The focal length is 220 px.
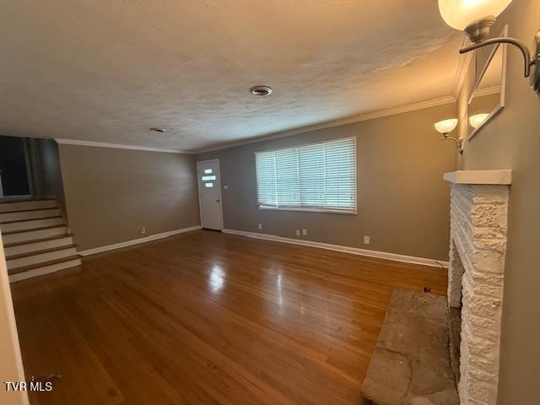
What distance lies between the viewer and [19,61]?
65.9 inches

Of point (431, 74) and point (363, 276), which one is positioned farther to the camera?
point (363, 276)

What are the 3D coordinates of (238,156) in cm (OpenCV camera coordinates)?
(-81, -117, 562)

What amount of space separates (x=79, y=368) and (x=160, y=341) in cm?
58

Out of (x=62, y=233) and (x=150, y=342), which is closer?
(x=150, y=342)

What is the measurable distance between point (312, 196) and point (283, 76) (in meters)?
2.62

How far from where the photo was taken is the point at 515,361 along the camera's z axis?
884 millimetres

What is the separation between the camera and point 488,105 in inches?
50.6

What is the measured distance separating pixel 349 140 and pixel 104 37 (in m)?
3.42

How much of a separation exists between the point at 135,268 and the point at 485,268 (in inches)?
174

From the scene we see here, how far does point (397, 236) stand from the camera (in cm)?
350

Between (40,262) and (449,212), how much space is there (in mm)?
6602

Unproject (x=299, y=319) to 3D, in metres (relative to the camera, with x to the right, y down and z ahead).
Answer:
(0.30, 1.18, 2.23)

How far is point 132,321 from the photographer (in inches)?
91.6

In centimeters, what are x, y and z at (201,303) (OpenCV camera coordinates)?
(-82, 120, 262)

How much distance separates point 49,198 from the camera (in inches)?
190

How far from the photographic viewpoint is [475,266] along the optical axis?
1.06 metres

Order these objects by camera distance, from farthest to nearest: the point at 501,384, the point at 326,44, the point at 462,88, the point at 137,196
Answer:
the point at 137,196 → the point at 462,88 → the point at 326,44 → the point at 501,384

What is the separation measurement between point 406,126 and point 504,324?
3.02 m

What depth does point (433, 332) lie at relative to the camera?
189 cm

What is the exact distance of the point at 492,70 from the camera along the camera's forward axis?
47.4 inches

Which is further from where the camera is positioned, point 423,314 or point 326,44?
point 423,314

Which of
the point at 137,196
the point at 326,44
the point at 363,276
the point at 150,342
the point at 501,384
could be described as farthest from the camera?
the point at 137,196
